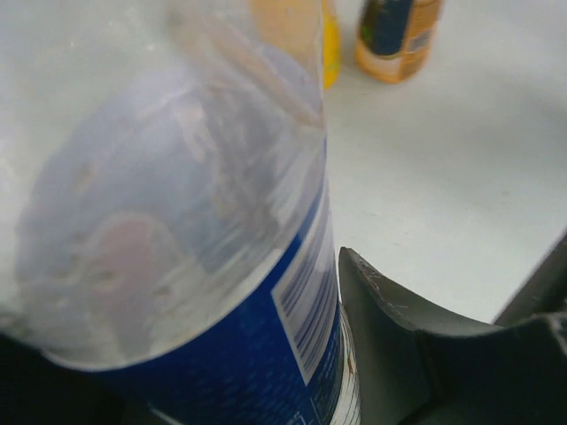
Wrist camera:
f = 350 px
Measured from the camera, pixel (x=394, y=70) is 298 mm away.
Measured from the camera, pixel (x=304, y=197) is 308 mm away.
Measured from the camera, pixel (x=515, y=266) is 295 mm away.
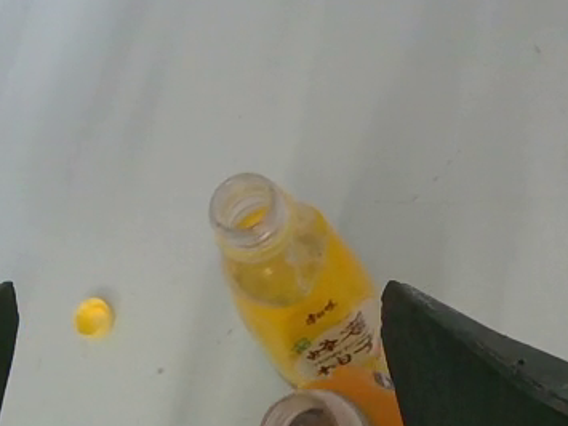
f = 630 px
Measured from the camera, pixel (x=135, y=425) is 422 mm away.
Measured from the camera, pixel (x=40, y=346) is 472 mm away.
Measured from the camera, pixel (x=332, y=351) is 278 mm away.
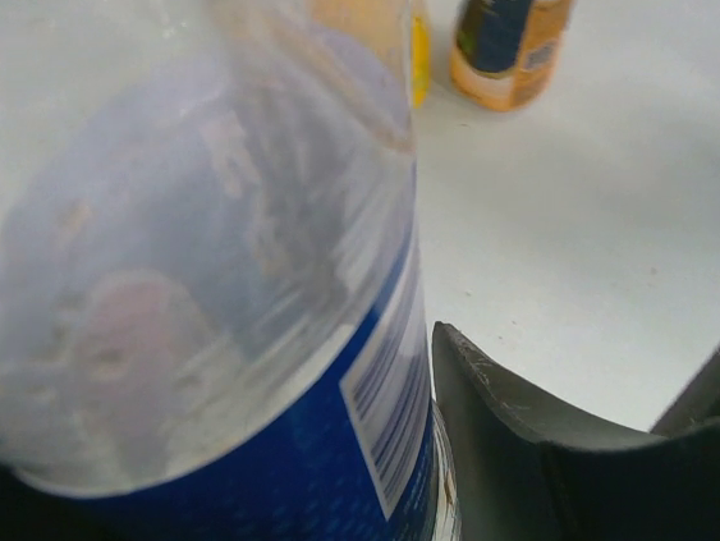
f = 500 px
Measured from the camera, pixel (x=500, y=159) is 333 mm away.
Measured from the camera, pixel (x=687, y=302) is 304 mm away.
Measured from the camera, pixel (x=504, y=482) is 82 mm away.
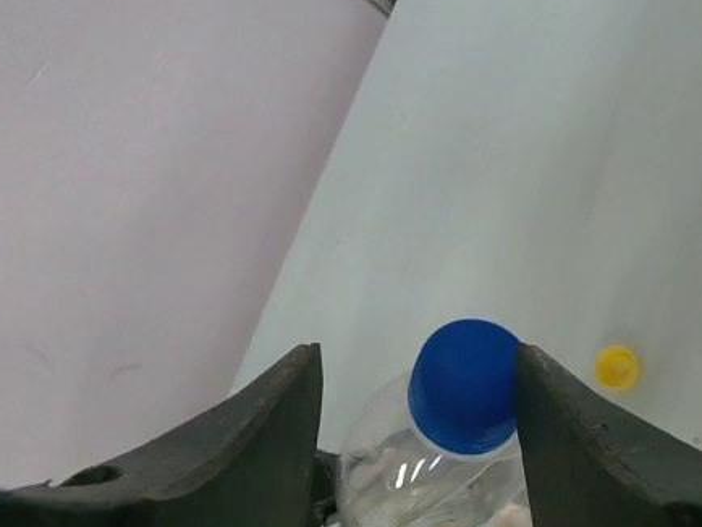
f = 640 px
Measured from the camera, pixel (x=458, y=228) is 606 mm away.
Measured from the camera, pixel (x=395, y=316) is 630 mm away.
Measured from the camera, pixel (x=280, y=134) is 884 mm away.
